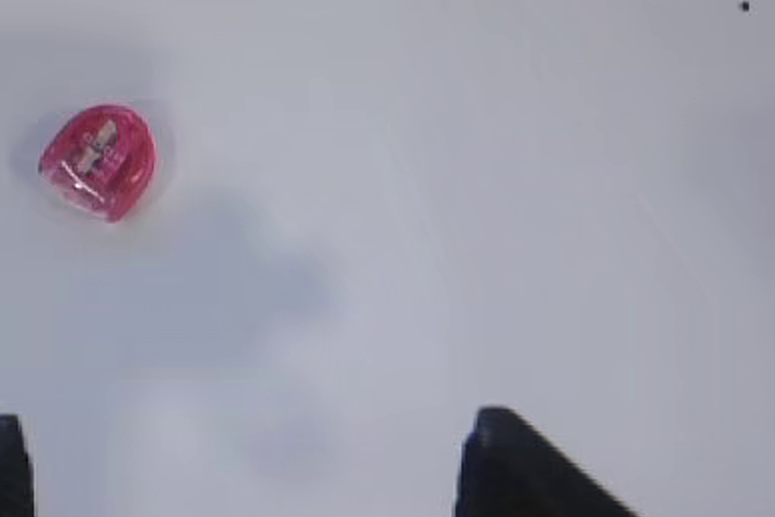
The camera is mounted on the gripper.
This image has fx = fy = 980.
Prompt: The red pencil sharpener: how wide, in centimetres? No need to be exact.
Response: 4 cm.

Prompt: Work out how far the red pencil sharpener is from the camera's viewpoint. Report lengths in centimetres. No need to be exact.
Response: 36 cm.

